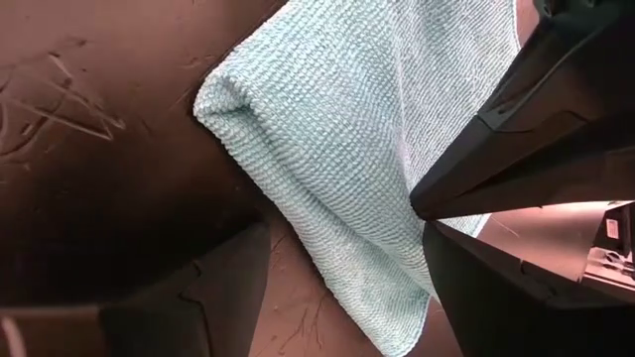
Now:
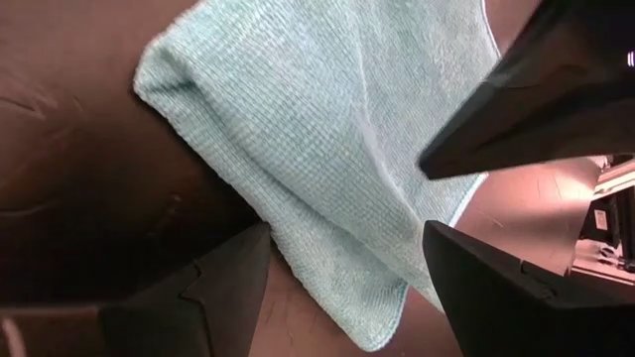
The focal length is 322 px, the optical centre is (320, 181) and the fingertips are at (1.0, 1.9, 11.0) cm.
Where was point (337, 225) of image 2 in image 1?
[368, 240]
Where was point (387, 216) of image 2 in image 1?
[413, 233]
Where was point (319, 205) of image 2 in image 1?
[355, 224]
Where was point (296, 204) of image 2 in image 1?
[333, 222]
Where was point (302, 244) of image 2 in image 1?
[337, 258]
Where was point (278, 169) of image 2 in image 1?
[321, 190]
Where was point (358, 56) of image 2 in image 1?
[398, 78]
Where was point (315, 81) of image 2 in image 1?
[360, 108]
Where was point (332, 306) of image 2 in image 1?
[361, 316]
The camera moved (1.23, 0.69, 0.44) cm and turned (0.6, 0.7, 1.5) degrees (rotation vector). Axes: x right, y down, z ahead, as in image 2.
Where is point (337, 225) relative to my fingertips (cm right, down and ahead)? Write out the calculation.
In image 1: (368, 240)
Lens distortion: small
With the camera's turn undone = (368, 240) rotated by (-0.6, -0.7, -1.5) degrees = (366, 242)
Disparity in x = 366 - 337 = 29 px
Pixels from centre = 366 - 320 = 46 px
Depth = (focal length × move right - pixels from centre × move ahead) / disparity = (322 × 1.23 - 46 × 0.44) / 29 = (396.06 - 20.24) / 29 = 375.82 / 29 = 13.0 cm
Right of the camera = (x - centre x) × depth / focal length = (337 - 320) × 13.0 / 322 = 0.7 cm
Down from the camera = (y - centre y) × depth / focal length = (225 - 181) × 13.0 / 322 = 1.8 cm
From the fingertips = (right, down, depth) - fingertips = (0.7, 1.8, 13.0) - (1.0, 1.9, 11.0) = (-0.3, -0.1, 2.0) cm
Would the fingertips close on that exact spot? no
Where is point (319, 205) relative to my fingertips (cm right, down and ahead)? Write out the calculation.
In image 1: (355, 224)
Lens distortion: small
With the camera's turn undone = (355, 224) rotated by (-0.6, -0.7, -1.5) degrees = (352, 226)
Disparity in x = 352 - 319 = 33 px
Pixels from centre = 352 - 320 = 32 px
Depth = (focal length × move right - pixels from centre × move ahead) / disparity = (322 × 1.23 - 32 × 0.44) / 33 = (396.06 - 14.08) / 33 = 381.98 / 33 = 11.6 cm
Right of the camera = (x - centre x) × depth / focal length = (319 - 320) × 11.6 / 322 = 0.0 cm
Down from the camera = (y - centre y) × depth / focal length = (205 - 181) × 11.6 / 322 = 0.9 cm
From the fingertips = (right, down, depth) - fingertips = (0.0, 0.9, 11.6) - (1.0, 1.9, 11.0) = (-1.0, -1.0, 0.6) cm
Would the fingertips close on that exact spot? maybe
